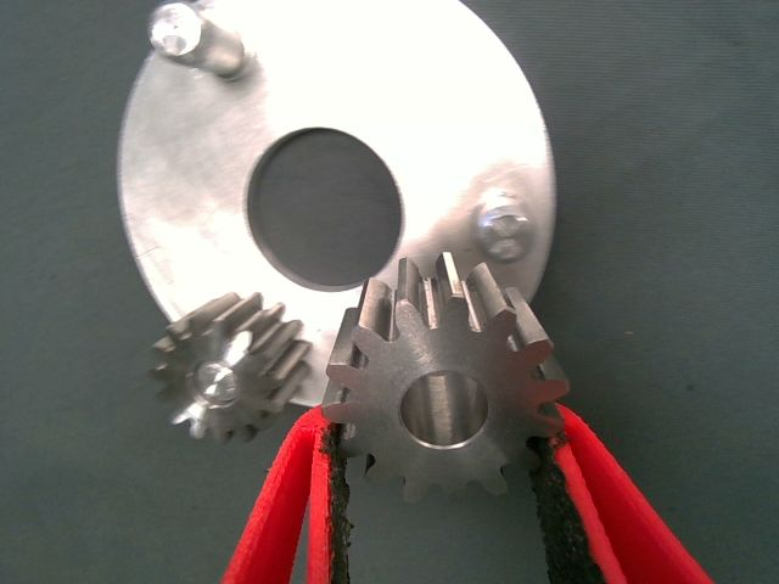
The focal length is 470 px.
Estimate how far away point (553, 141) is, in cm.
13.2
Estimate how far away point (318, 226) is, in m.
0.151
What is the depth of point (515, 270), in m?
0.139
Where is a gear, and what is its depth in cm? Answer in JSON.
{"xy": [426, 368], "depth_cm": 7.7}
